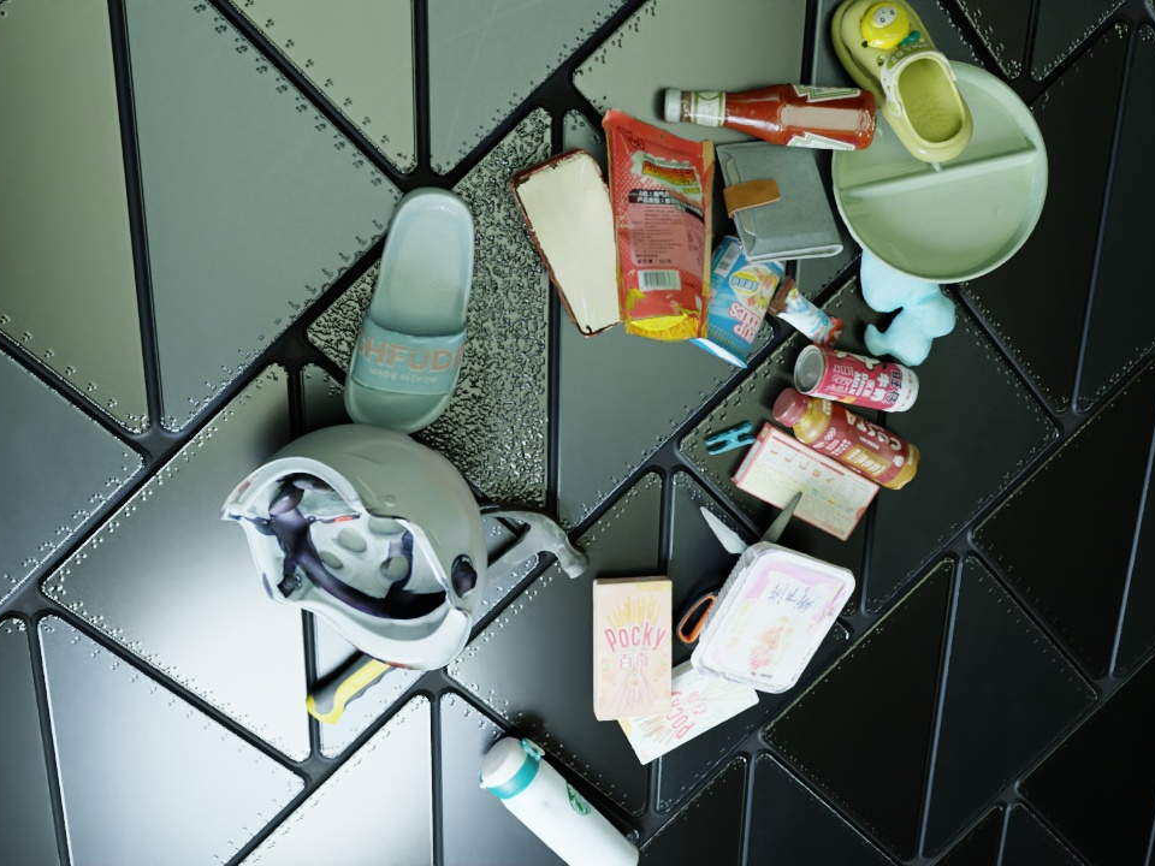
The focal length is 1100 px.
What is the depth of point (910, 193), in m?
1.132
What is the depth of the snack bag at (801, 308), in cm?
117.7
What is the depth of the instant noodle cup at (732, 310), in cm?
112.3
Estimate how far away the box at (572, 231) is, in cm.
106.9
